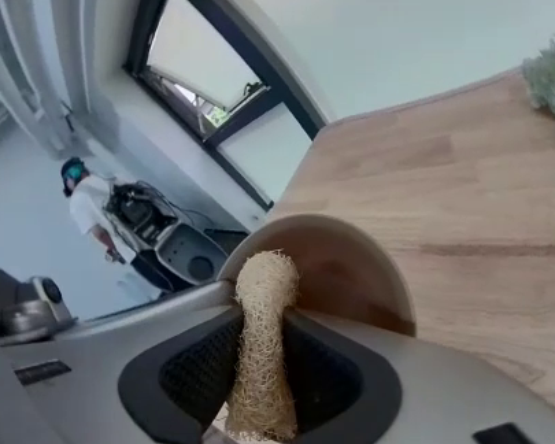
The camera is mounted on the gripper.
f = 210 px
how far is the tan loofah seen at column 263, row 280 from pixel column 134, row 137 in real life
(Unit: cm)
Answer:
173.1 centimetres or so.
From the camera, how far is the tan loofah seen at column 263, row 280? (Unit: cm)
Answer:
About 10.8 centimetres from the camera.
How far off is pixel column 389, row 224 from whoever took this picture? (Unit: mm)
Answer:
Maybe 277 millimetres.
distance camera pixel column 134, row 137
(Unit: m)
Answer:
The depth is 1.291 metres.
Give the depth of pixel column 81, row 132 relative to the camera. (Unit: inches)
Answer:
That's 50.9 inches.
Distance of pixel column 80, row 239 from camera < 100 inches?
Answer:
yes
